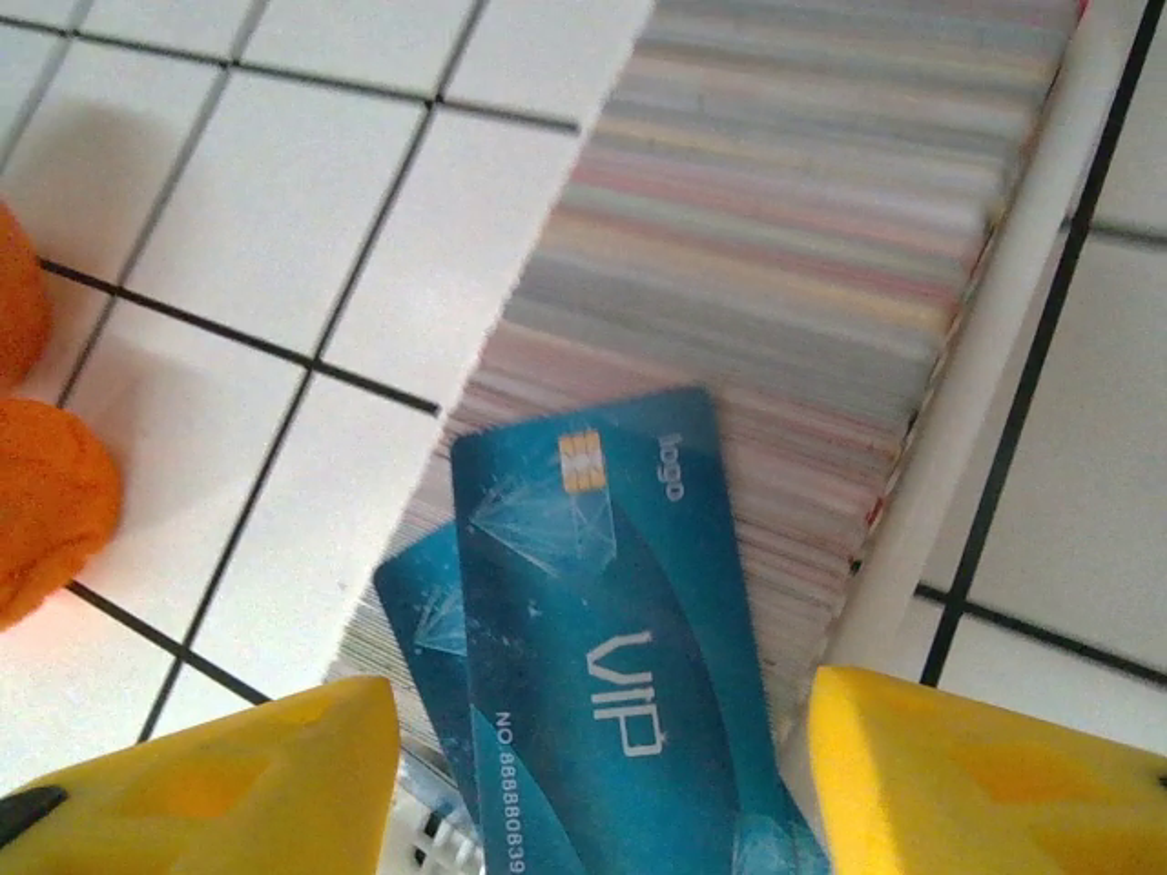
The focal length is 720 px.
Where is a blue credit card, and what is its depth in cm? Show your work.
Pixel: (626, 748)
Opposite edges: (471, 692), (750, 630)
Size in pixels = √((750 − 471)² + (692 − 630)²) = 286 px
True size ≈ 5.3 cm
Depth = focal length × true size / size in pixels = 720 × 5.3 / 286 = 13.3 cm
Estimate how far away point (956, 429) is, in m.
0.138
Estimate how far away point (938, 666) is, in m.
0.165
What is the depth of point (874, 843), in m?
0.074
